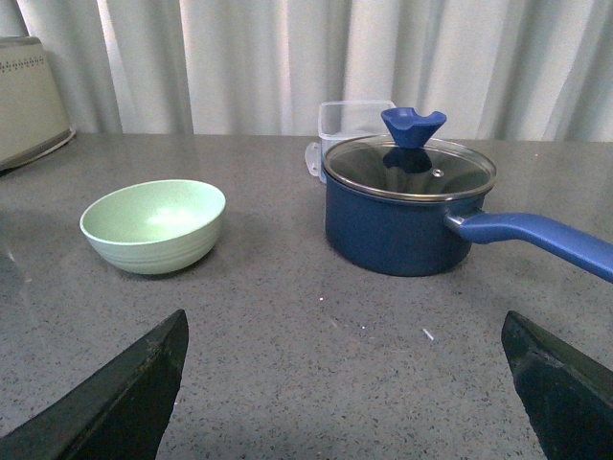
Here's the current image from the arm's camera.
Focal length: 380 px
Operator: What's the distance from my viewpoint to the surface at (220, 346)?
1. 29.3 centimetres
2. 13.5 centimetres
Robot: 1.
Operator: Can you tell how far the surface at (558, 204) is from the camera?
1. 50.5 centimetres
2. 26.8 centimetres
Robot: 1.
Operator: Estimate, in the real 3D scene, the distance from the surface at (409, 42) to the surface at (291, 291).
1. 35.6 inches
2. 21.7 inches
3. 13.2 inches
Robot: 2.
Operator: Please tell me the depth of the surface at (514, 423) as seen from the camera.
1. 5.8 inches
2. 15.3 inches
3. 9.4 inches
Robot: 3.
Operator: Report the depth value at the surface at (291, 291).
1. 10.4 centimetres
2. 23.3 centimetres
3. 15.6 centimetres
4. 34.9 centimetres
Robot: 4.
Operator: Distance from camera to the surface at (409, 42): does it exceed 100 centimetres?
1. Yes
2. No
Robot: 2.
